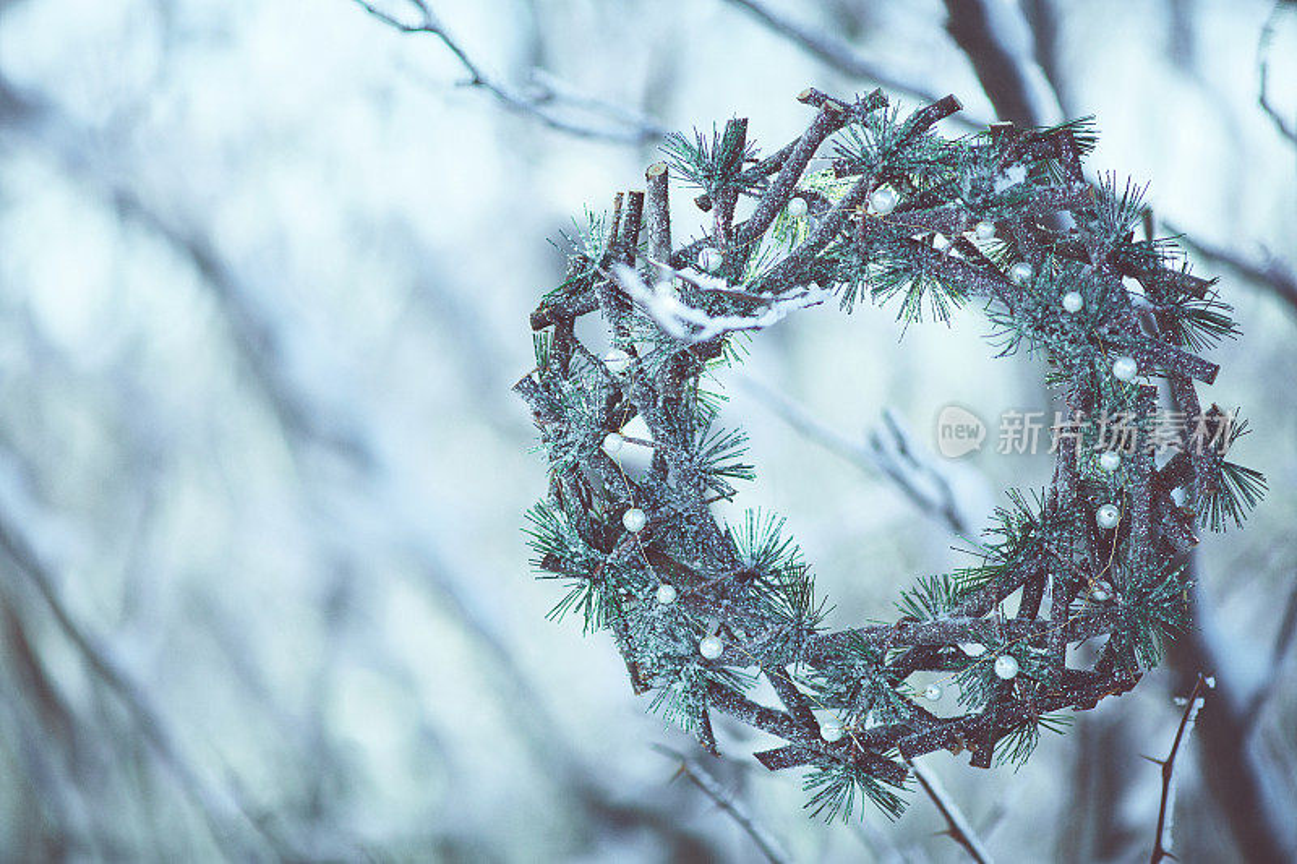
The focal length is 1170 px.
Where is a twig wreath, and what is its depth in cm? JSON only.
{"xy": [931, 265], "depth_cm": 49.3}
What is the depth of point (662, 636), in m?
0.502
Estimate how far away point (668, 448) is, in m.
0.501
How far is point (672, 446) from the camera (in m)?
0.501
